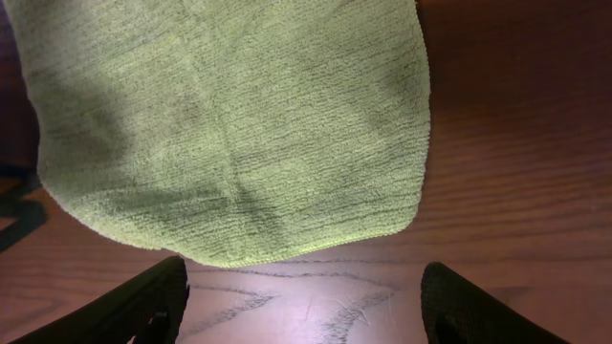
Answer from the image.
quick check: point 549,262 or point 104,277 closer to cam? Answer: point 549,262
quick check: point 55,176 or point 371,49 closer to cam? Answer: point 371,49
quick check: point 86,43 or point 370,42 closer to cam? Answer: point 370,42
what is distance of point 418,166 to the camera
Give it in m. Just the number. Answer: 0.177
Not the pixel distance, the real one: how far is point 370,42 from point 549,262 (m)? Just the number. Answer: 0.169
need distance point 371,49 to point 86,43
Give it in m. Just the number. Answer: 0.224
